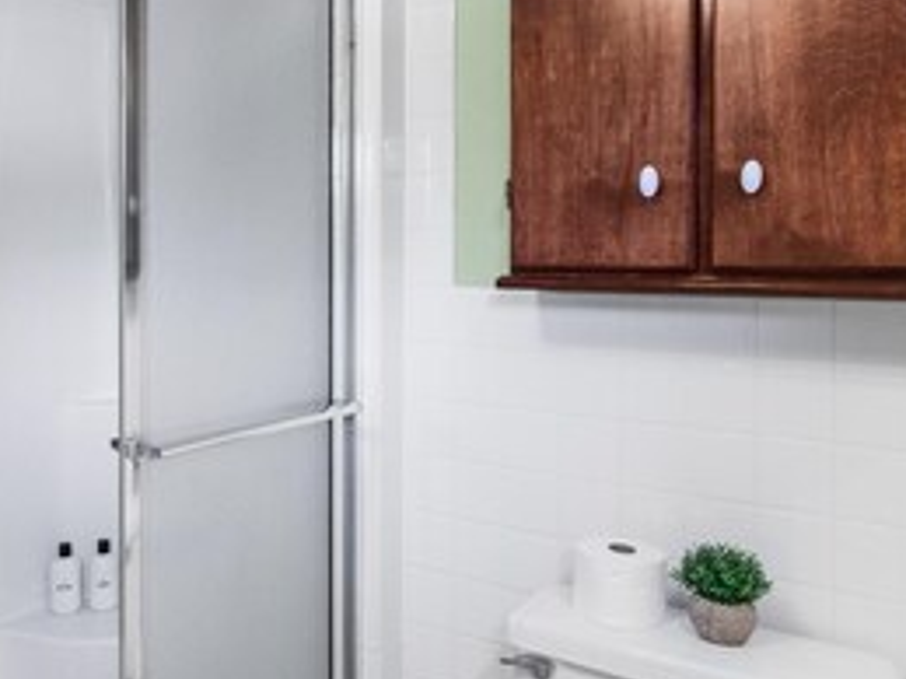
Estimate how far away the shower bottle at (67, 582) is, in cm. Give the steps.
Edge pixels: (65, 540), (64, 615)
True size ≈ 16.8 cm
Apparent size = √((65 - 64)² + (615 - 540)²) = 75 px
Focal length ≈ 910 px
Depth = focal length × true size / apparent size = 910 × 16.8 / 75 = 203.8 cm
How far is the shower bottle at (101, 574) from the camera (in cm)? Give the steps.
Edge pixels: (102, 536), (101, 611)
True size ≈ 17.0 cm
Apparent size = √((102 - 101)² + (611 - 536)²) = 75 px
Depth = focal length × true size / apparent size = 910 × 17.0 / 75 = 206.3 cm
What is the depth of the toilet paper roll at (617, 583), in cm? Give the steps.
Edge pixels: (569, 583), (666, 583)
True size ≈ 14.6 cm
Apparent size = 666 - 569 = 97 px
Depth = focal length × true size / apparent size = 910 × 14.6 / 97 = 137.0 cm
